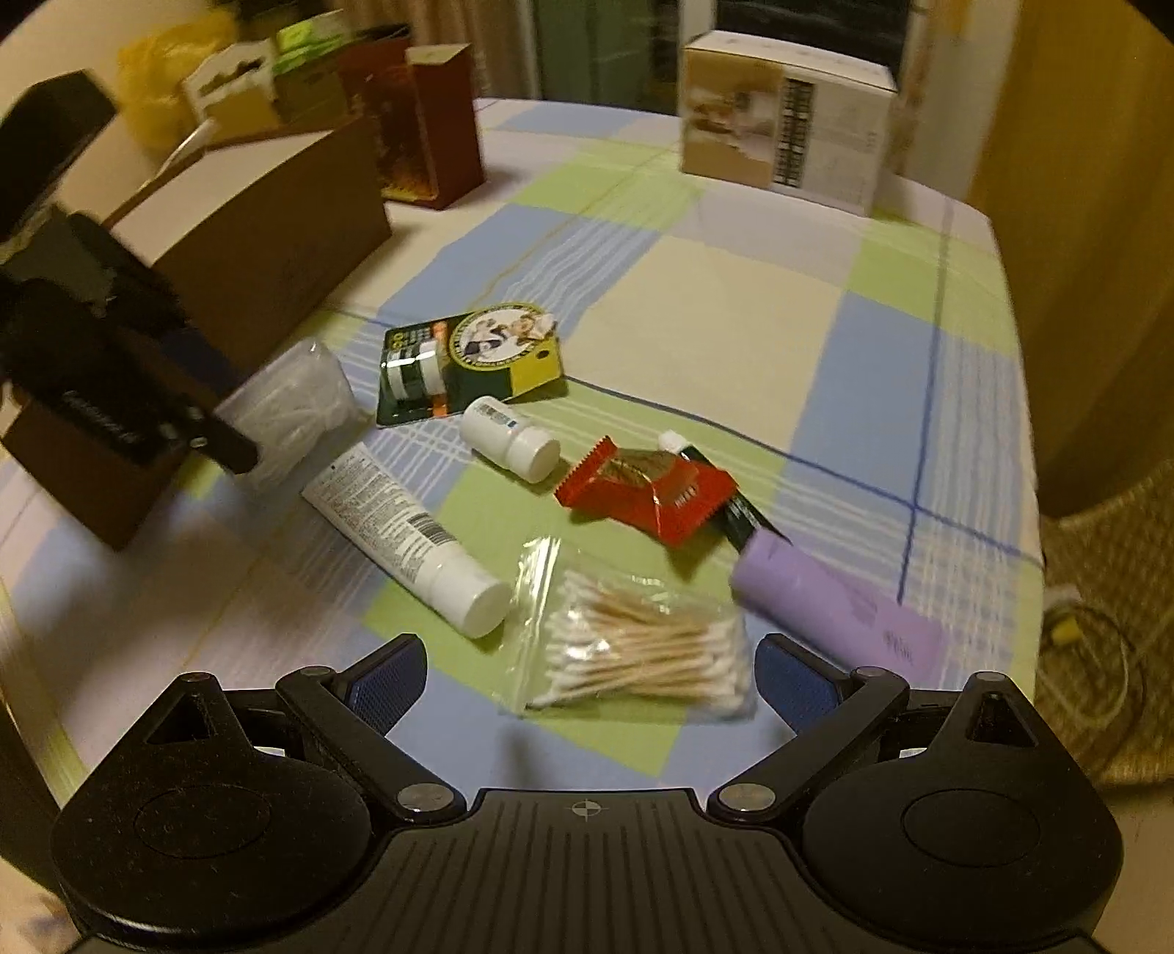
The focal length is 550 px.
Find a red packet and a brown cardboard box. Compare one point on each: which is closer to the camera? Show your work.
Red packet: pixel (658, 492), depth ≈ 22.4 cm
Brown cardboard box: pixel (258, 223), depth ≈ 27.5 cm
Comparison: 22.4 < 27.5
Closer to the camera: red packet
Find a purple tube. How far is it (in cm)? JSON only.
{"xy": [833, 610], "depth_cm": 19.7}
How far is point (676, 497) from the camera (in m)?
0.223
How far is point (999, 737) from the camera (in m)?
0.064
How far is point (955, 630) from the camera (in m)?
0.200
